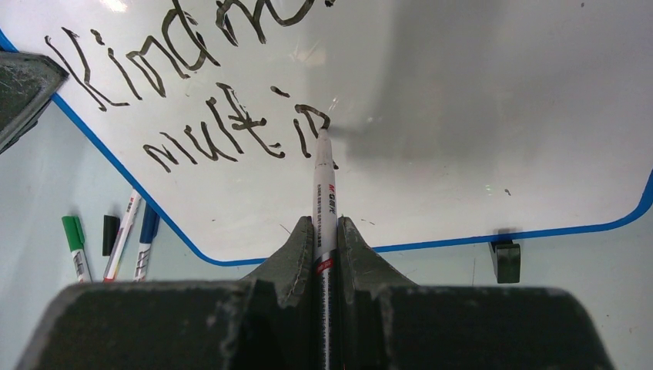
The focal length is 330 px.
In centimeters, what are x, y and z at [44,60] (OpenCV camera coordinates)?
(-13.7, -6.1, 15.8)

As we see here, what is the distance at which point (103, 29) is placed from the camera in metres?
0.147

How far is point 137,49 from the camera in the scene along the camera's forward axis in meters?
0.152

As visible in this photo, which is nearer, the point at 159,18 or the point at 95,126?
the point at 159,18

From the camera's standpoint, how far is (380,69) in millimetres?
145

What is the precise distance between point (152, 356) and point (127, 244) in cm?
35.4

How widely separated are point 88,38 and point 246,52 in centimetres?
7.5

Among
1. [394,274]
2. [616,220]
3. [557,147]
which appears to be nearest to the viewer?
[394,274]

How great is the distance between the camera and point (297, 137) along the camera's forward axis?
175mm

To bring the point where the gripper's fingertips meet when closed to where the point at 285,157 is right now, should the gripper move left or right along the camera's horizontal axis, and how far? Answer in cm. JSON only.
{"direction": "left", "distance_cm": 2.4}

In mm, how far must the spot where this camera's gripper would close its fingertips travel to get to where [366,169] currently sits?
48

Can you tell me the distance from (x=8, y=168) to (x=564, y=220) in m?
0.586

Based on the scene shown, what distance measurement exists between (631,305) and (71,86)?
33.5 centimetres

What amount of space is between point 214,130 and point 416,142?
107mm

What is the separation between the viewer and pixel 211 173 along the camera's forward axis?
0.200 m

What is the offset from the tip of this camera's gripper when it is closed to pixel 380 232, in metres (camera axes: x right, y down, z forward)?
(0.033, 0.012, 0.067)

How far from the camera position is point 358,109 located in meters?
0.159

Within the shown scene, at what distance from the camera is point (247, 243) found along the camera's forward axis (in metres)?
0.242

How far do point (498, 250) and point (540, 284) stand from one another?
0.043 meters

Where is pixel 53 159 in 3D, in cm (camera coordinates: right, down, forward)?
(-32.6, -3.2, 38.7)

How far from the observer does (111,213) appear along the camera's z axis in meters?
0.345

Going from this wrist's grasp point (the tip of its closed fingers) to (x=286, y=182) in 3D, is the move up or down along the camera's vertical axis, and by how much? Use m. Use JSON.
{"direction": "up", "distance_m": 0.020}

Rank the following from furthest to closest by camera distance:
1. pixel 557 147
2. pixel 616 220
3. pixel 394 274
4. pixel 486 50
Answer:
pixel 616 220 → pixel 557 147 → pixel 486 50 → pixel 394 274

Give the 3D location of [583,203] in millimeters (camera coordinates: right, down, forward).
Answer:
(139, 9, 180)

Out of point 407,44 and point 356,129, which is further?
point 356,129

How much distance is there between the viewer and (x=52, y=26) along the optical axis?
0.490 feet

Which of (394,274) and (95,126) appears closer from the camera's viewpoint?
(394,274)
